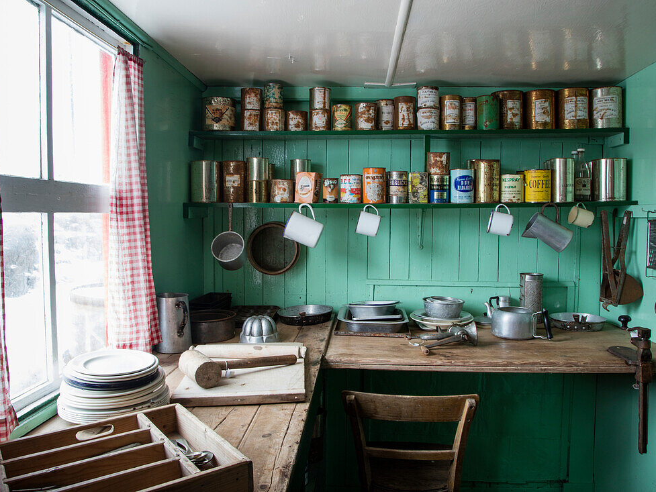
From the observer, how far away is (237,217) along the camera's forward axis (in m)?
2.79

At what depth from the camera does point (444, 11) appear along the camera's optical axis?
66.5 inches

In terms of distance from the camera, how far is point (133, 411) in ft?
4.43

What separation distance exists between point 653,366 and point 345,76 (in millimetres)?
1916

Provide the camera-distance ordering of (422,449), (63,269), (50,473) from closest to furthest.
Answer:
(50,473)
(63,269)
(422,449)

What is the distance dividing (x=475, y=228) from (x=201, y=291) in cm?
161

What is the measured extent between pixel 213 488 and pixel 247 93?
202 centimetres

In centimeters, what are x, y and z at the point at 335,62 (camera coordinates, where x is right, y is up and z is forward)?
(3, 86, 227)

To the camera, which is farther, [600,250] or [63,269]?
[600,250]

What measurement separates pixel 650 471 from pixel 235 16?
105 inches

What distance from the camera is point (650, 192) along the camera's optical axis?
230 cm

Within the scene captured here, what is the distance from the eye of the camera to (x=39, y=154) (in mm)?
1487

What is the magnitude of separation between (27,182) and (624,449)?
9.42 ft

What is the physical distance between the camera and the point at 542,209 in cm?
239

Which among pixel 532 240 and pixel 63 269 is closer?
pixel 63 269

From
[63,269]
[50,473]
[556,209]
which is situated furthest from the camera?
[556,209]

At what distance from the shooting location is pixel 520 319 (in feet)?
7.43

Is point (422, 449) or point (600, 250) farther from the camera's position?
point (600, 250)

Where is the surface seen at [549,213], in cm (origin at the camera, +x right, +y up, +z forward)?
(123, 18, 267)

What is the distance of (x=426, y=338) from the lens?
2229 millimetres

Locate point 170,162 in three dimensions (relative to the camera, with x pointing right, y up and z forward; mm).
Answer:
(-752, 397, 2297)

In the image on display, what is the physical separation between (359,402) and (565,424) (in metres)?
1.72

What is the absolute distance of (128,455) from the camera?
1.07 m
